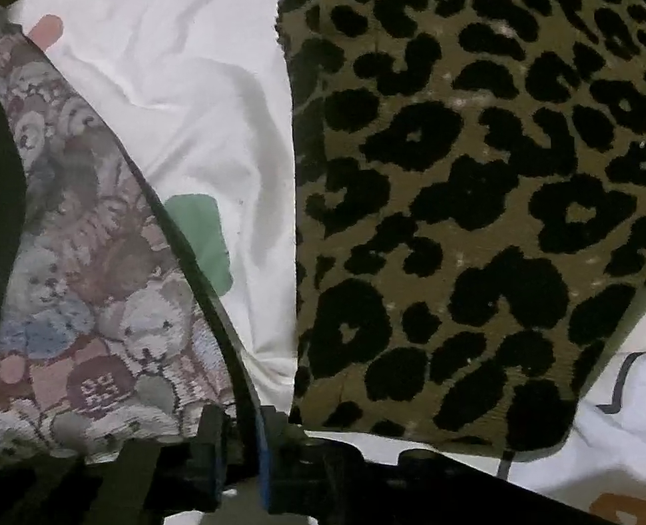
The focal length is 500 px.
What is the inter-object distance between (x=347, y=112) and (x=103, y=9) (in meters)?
0.237

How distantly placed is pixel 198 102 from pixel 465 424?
0.180 meters

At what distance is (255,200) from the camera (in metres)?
0.181

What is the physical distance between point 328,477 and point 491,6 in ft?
0.460

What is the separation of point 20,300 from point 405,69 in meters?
0.176

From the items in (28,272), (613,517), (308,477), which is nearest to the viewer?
(308,477)

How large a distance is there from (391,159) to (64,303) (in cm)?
13.6

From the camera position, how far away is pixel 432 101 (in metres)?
0.137

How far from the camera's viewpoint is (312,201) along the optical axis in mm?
155

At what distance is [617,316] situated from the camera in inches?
4.29

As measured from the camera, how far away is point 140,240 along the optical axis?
0.592 ft

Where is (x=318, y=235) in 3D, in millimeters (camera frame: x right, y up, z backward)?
(-1, 8, -153)

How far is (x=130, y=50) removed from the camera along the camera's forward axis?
0.827 ft

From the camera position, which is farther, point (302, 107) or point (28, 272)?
point (28, 272)

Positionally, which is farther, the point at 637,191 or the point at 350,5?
the point at 350,5

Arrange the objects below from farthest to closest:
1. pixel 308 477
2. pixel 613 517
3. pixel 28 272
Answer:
1. pixel 28 272
2. pixel 613 517
3. pixel 308 477

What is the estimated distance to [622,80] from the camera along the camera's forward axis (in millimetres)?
134

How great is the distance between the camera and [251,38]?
234 millimetres

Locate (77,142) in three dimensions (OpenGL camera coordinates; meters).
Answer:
(-0.114, 0.059, -0.208)

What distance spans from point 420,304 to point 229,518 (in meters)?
0.081

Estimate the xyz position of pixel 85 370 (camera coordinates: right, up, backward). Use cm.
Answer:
(-8.5, -3.9, -15.9)

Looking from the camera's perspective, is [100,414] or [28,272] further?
[28,272]

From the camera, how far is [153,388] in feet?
0.478
